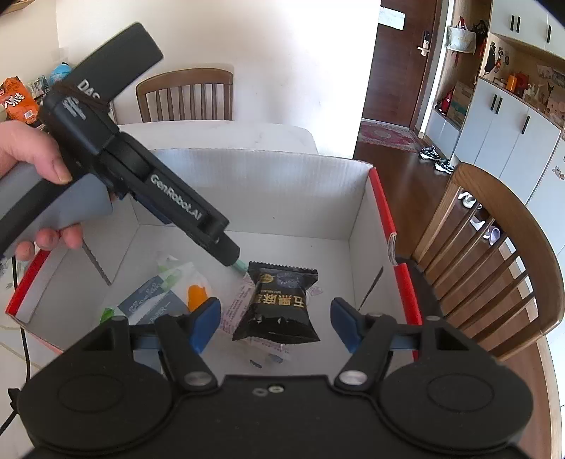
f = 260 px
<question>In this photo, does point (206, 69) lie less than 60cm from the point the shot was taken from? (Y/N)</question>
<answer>N</answer>
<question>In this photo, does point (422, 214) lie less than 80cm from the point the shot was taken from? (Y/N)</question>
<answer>N</answer>
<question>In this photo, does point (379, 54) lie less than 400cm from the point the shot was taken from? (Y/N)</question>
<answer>Y</answer>
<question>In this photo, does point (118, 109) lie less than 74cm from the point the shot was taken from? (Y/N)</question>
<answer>N</answer>
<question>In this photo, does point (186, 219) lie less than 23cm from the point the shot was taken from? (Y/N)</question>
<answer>Y</answer>
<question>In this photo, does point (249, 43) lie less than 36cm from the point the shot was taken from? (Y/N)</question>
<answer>N</answer>
